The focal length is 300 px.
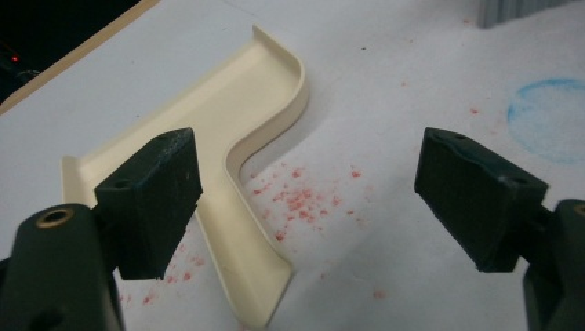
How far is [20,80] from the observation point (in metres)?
1.33

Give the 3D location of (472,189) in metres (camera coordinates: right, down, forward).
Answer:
(0.046, 0.006, 0.076)

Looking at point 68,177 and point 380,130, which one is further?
point 68,177

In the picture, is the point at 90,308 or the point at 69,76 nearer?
the point at 90,308

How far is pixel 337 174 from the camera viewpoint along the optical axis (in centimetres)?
15.9

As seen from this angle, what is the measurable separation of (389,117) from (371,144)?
20 mm

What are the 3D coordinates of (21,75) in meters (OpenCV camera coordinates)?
(-1.239, -0.414, 1.358)

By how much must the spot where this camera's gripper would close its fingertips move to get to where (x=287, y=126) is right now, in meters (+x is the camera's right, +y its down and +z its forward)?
(-0.008, -0.019, 0.075)

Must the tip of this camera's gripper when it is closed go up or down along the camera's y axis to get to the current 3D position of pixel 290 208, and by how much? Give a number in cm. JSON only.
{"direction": "down", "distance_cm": 2.7}

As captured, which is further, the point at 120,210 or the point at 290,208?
the point at 290,208

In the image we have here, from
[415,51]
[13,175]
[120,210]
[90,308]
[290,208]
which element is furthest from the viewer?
[13,175]

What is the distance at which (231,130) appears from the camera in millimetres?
200

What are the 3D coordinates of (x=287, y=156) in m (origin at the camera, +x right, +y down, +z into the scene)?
(-0.003, -0.005, 0.175)

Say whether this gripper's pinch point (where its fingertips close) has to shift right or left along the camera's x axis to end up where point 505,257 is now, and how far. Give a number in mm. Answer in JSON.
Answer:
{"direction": "right", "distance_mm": 47}

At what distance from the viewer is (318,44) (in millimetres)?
220

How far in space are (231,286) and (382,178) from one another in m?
0.09

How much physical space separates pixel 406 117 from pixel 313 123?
0.05 m

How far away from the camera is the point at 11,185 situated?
0.25 m

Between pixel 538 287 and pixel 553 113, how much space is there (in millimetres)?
119

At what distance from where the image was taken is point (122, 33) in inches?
13.24

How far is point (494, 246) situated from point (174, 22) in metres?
0.34

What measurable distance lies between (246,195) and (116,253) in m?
0.09

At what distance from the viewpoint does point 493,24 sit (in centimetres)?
17.8

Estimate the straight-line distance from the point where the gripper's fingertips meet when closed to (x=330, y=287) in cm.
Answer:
6.4

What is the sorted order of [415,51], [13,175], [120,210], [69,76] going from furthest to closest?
[69,76] → [13,175] → [415,51] → [120,210]

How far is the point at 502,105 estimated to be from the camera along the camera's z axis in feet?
0.49

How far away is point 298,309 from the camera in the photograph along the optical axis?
5.15 inches
